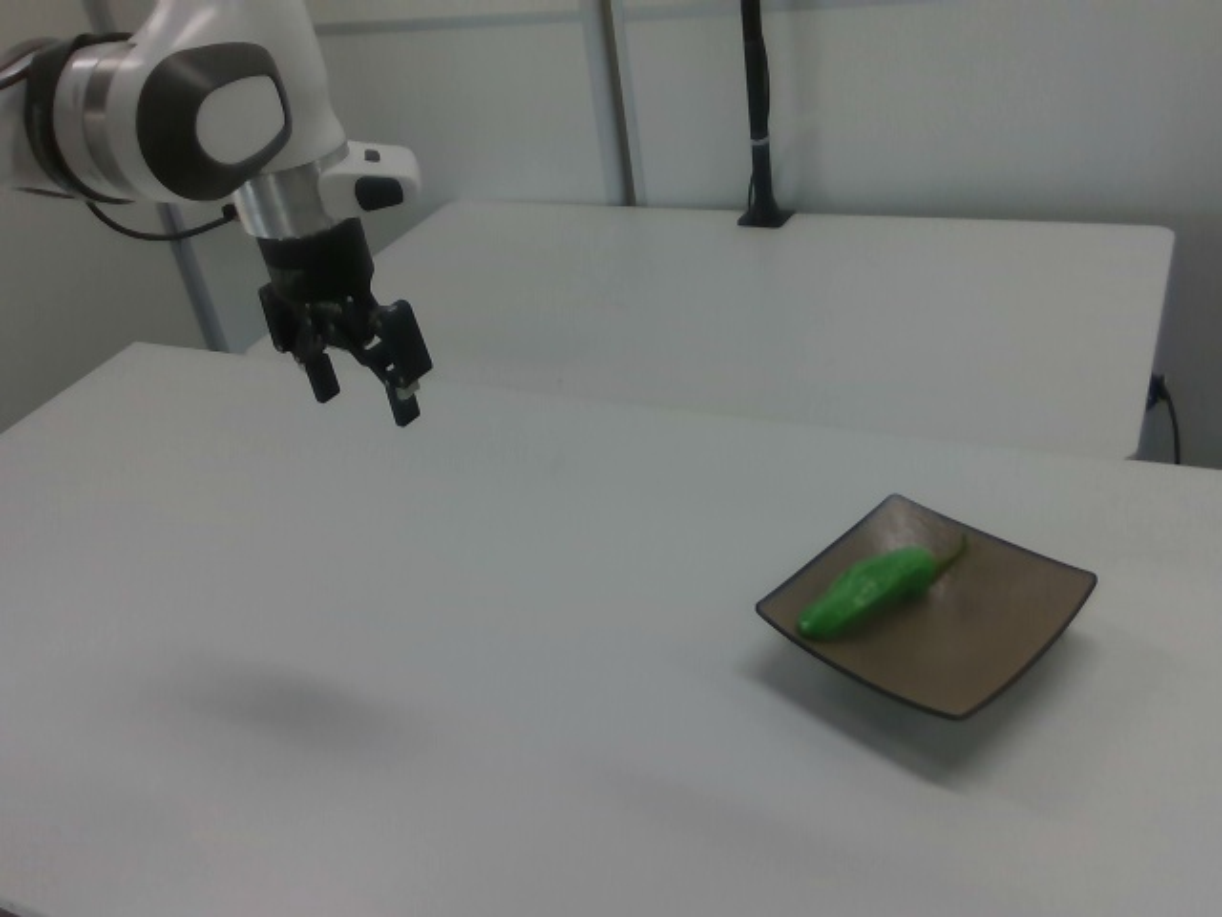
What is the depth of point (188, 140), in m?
0.682
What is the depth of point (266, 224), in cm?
80.3
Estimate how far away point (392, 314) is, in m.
0.844
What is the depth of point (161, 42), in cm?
68.8
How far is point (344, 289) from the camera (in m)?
0.844
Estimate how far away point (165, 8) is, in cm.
70.7
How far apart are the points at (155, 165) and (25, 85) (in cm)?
11.0
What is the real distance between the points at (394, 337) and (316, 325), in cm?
7.9
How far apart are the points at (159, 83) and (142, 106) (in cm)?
1.7
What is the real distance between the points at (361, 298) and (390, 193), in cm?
8.6
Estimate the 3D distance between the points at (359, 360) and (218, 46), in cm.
25.0
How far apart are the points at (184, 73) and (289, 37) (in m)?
0.093
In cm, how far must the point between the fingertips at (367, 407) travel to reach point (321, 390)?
4.5
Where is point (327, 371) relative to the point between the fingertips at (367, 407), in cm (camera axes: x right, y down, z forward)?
-3.6, -3.0, 1.4
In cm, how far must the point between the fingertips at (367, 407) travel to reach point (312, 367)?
5.5
